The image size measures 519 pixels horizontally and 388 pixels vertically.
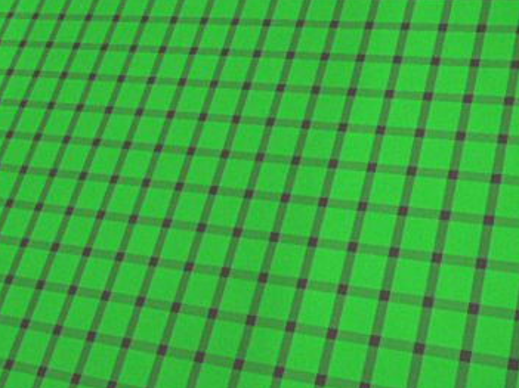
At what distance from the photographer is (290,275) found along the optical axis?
0.536 ft

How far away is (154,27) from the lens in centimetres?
20.8

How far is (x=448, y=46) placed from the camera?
169 mm

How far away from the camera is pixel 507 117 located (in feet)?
0.511

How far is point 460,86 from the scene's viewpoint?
16.3 cm

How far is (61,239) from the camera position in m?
0.193

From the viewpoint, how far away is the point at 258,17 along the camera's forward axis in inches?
7.69
